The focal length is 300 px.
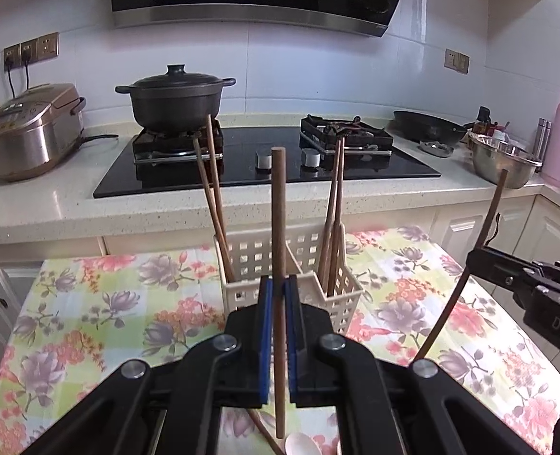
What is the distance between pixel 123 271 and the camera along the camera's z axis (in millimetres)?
455

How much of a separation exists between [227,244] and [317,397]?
252 mm

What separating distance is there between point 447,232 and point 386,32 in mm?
800

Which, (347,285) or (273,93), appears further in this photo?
(273,93)

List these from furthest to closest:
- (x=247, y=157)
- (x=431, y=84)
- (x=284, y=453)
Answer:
(x=431, y=84), (x=247, y=157), (x=284, y=453)

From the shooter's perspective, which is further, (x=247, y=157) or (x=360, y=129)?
(x=360, y=129)

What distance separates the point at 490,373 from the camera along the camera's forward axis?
0.302 m

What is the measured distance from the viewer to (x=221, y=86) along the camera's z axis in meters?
0.640

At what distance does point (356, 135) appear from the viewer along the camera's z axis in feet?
2.443

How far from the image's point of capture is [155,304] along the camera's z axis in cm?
40.5

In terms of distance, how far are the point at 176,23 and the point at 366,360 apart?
1.028 metres

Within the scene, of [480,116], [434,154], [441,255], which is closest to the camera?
[441,255]

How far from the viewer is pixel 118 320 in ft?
1.209

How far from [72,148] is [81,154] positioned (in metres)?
0.036

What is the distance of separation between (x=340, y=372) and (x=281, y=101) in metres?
1.039

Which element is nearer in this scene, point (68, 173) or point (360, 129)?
point (68, 173)

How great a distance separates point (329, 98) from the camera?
1025 millimetres

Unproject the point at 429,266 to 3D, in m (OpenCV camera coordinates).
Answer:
(0.284, 0.078, 0.514)

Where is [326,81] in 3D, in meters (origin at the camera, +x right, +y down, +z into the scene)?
(0.172, -0.532, 0.986)

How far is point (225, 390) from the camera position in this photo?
2.62 inches

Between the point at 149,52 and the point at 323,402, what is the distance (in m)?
1.031

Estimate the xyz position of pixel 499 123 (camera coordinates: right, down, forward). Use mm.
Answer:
(1112, -508, 1129)

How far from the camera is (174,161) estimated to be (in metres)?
0.628
